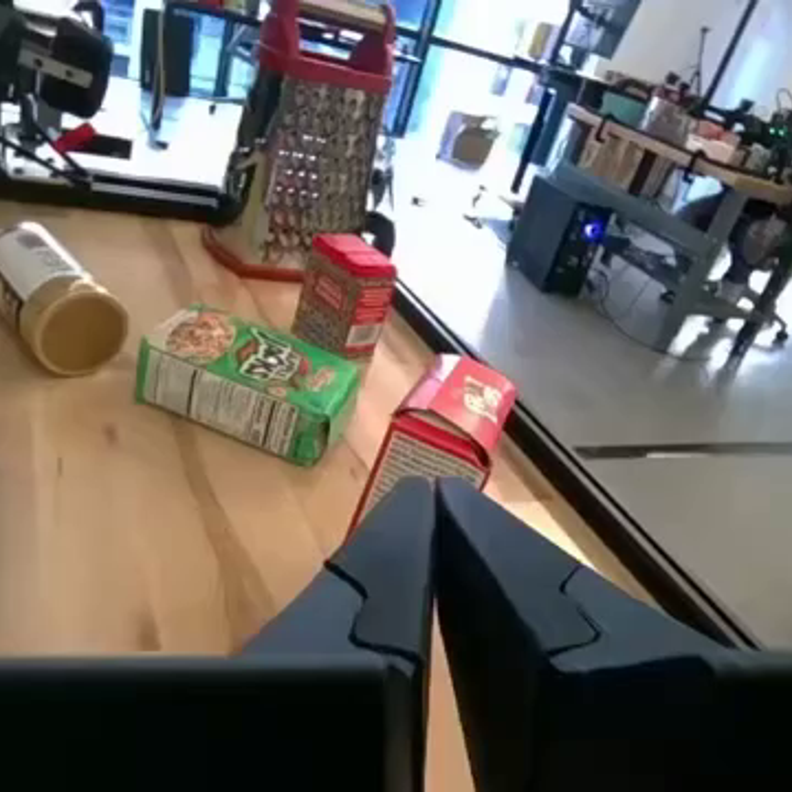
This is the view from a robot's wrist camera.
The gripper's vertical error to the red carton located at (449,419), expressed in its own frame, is 0.047 meters down.
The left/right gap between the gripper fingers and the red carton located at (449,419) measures 0.015 meters right.
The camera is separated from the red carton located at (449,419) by 0.264 meters.
